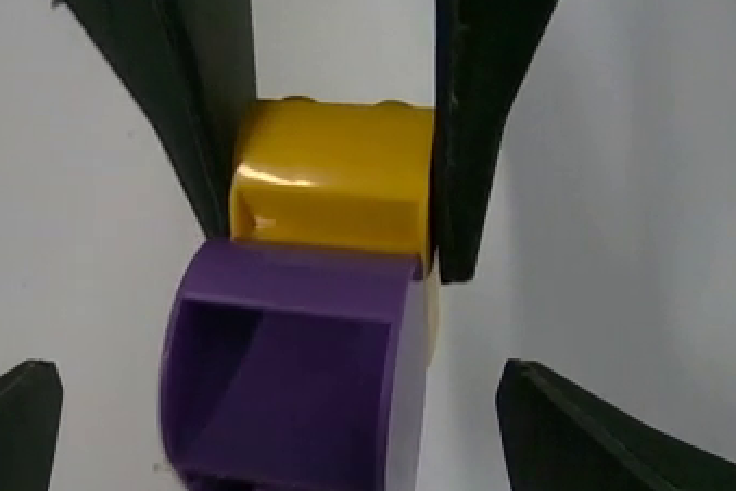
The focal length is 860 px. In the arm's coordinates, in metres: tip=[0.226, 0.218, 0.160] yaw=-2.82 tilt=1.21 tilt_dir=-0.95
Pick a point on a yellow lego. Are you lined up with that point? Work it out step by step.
Yellow lego: at (331, 177)
Going straight down, the gripper lands at: (604, 429)
Error right in the image ~ 0.023 m (as if seen from straight overhead; perspective puts the point's pixel left of the landing spot)
Error up in the image ~ 0.030 m
Image right, in the arm's axes = (cos(yaw), sin(yaw)) = (cos(-2.82), sin(-2.82)) = (-0.949, -0.316)
Image up, in the arm's axes = (-sin(yaw), cos(yaw)) = (0.316, -0.949)
Move = error right * image right + error up * image up = 0.023 * (-0.949, -0.316) + 0.030 * (0.316, -0.949) = (-0.012, -0.036) m
Target = tip + move = (0.226, 0.218) + (-0.012, -0.036) = (0.214, 0.182) m
Length of the move = sqrt((-0.012)**2 + (-0.036)**2) = 0.038 m
Lined up (within 0.02 m)? 0.038 >= 0.02, so no
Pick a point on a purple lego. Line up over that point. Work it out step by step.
Purple lego: at (292, 372)
Going straight down, the gripper lands at: (604, 429)
Error right in the image ~ 0.019 m (as if seen from straight overhead; perspective puts the point's pixel left of the landing spot)
Error up in the image ~ 0.000 m
Image right, in the arm's axes = (cos(yaw), sin(yaw)) = (cos(-2.82), sin(-2.82)) = (-0.949, -0.316)
Image up, in the arm's axes = (-sin(yaw), cos(yaw)) = (0.316, -0.949)
Move = error right * image right + error up * image up = 0.019 * (-0.949, -0.316) + 0.000 * (0.316, -0.949) = (-0.018, -0.006) m
Target = tip + move = (0.226, 0.218) + (-0.018, -0.006) = (0.208, 0.212) m
Length of the move = sqrt((-0.018)**2 + (-0.006)**2) = 0.019 m
Lined up to begin with (within 0.02 m)? 0.019 < 0.02, so yes
